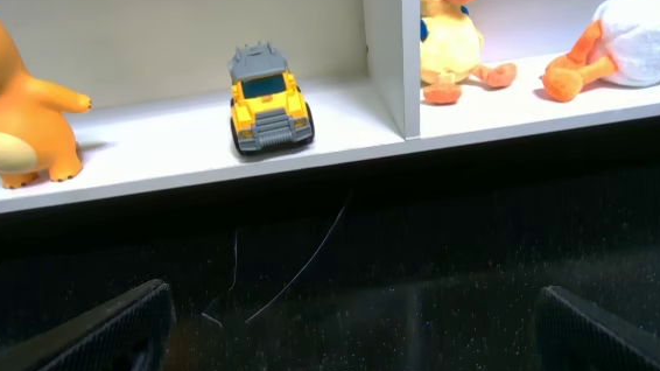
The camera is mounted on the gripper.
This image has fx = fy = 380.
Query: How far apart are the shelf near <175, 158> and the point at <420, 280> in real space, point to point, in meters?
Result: 0.227 meters
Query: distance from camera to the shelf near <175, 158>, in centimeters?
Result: 31.5 centimeters
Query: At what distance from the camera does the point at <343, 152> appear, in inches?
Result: 11.7 inches
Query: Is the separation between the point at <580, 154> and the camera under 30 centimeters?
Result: nope
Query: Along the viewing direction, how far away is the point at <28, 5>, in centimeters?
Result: 39.2 centimeters
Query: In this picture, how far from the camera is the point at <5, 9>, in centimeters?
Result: 39.1 centimeters
